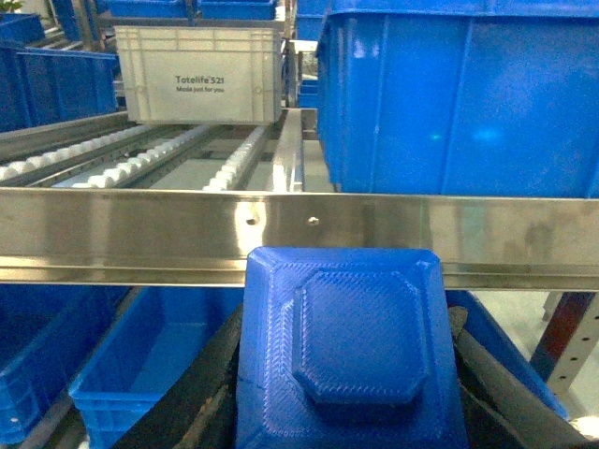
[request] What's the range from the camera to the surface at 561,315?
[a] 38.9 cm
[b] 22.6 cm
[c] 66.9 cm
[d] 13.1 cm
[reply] [c] 66.9 cm
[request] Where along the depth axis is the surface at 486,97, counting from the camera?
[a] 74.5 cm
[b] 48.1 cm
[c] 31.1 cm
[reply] [c] 31.1 cm
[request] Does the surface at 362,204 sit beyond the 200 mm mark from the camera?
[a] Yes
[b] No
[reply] [a] Yes
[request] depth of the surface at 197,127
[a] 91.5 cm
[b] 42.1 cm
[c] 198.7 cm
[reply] [a] 91.5 cm
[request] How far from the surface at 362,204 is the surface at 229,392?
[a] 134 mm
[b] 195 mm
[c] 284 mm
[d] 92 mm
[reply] [c] 284 mm
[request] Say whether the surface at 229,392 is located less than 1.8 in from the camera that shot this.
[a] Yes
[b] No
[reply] [b] No
